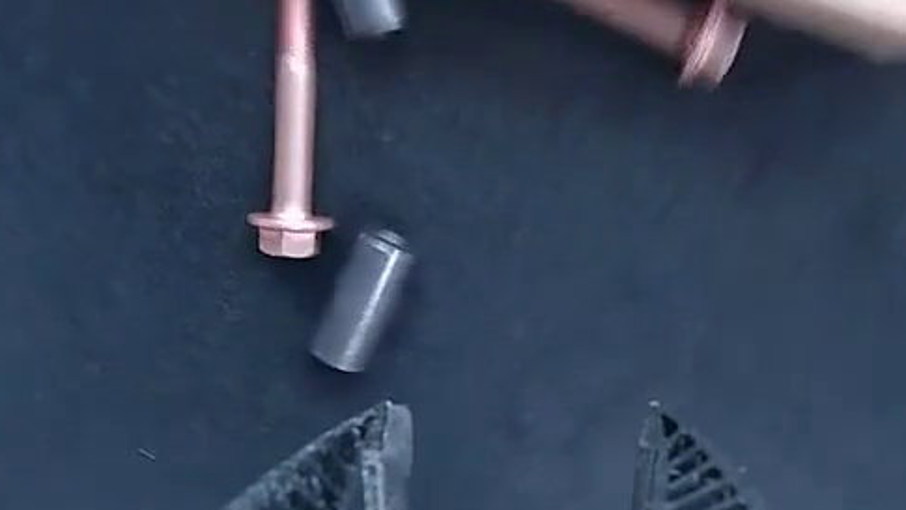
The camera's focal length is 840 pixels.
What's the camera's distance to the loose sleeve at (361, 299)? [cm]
21.8 centimeters from the camera.
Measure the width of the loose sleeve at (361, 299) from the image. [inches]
Around 0.7 inches, I'd say.
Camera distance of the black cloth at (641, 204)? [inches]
8.7 inches or so.
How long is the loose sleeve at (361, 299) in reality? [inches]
About 1.5 inches.
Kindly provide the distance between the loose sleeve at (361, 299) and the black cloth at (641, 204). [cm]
Estimated: 7.7 centimeters.
